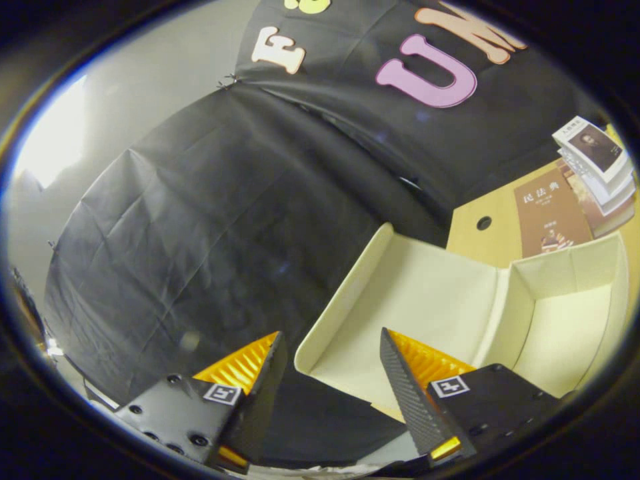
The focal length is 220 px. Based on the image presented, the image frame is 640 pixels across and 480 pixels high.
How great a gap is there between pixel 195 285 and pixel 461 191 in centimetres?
109.6

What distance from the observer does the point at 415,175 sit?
2.792 feet

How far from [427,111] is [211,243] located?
3.084 ft

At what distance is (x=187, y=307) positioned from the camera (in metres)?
0.580

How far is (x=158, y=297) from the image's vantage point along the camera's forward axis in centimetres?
56.2

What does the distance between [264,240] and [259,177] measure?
0.943 ft

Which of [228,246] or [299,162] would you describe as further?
[299,162]

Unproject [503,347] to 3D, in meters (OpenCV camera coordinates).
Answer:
(0.252, 0.169, 0.183)

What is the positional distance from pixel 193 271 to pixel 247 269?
186 mm

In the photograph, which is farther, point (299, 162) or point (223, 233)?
point (299, 162)

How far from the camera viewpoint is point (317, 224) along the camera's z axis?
0.771 meters

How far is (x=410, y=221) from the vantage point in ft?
2.719

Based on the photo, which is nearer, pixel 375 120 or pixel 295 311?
pixel 295 311

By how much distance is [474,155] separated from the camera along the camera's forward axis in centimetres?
61.6

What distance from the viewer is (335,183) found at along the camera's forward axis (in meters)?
0.826

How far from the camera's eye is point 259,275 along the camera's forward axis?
675 millimetres

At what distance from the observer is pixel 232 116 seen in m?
0.842

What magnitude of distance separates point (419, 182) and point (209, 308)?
985mm

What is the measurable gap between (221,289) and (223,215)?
0.286 metres

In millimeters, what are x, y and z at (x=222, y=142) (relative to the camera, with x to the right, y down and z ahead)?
(-427, -487, 793)

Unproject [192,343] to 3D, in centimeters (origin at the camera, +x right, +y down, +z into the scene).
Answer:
(-41.5, 36.8, 53.7)
